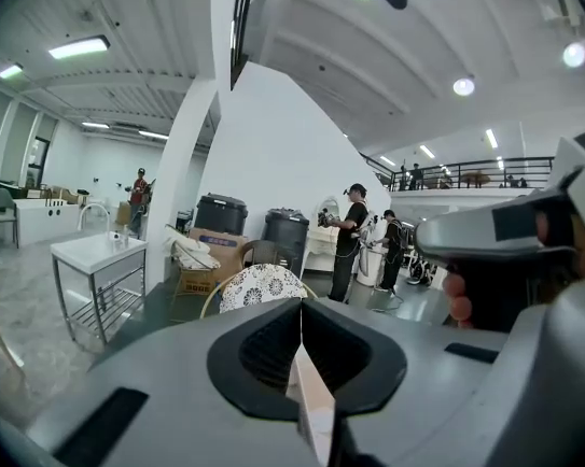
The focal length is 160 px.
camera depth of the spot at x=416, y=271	389 centimeters
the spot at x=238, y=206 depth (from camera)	173 centimeters
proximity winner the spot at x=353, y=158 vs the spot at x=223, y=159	the spot at x=223, y=159
